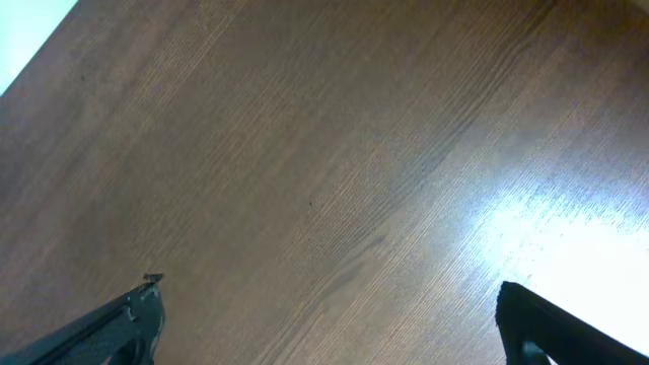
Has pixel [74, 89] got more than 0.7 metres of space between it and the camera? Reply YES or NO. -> NO.
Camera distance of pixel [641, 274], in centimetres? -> Somewhere near 35.2 centimetres.
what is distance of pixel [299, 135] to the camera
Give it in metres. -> Somewhere near 0.354 metres.
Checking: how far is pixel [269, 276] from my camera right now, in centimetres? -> Roughly 35.1 centimetres from the viewpoint.
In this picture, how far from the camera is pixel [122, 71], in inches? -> 14.0 inches from the camera.
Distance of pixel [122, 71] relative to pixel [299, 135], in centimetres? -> ~20.6 centimetres
